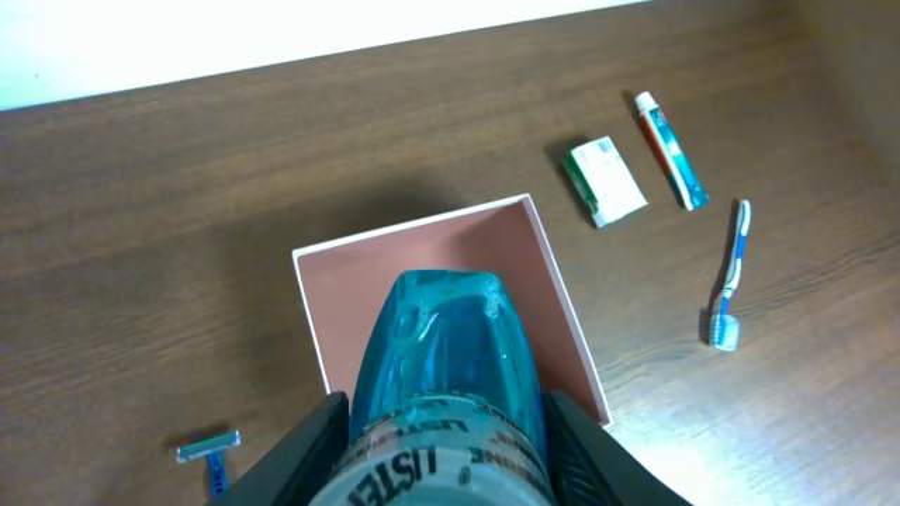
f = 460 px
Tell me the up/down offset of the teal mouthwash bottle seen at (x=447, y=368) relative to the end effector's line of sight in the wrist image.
0.7 inches up
